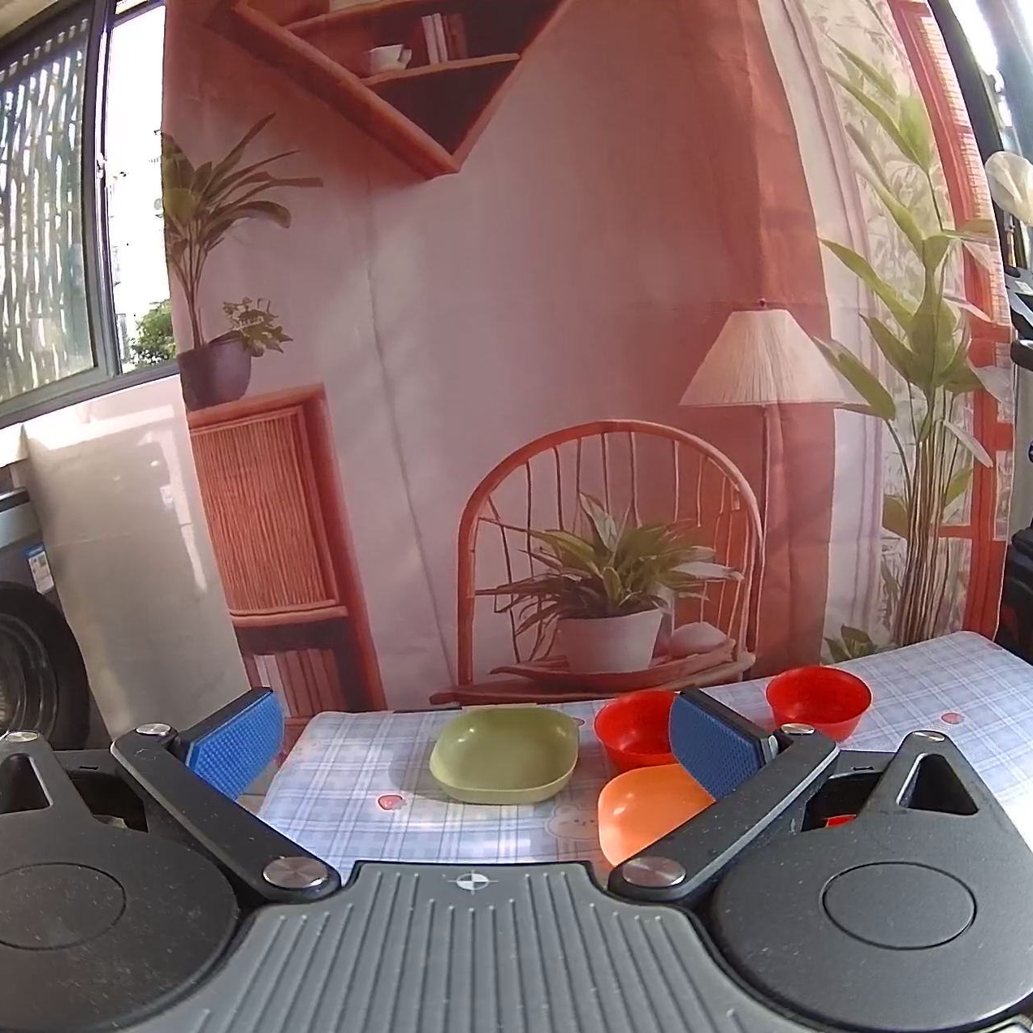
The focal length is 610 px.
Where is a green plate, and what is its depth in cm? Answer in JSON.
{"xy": [500, 757], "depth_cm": 63.3}
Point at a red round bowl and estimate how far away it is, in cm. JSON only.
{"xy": [825, 698], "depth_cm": 58.6}
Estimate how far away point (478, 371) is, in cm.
72.2
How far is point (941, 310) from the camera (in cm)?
64.7
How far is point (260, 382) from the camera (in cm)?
73.3
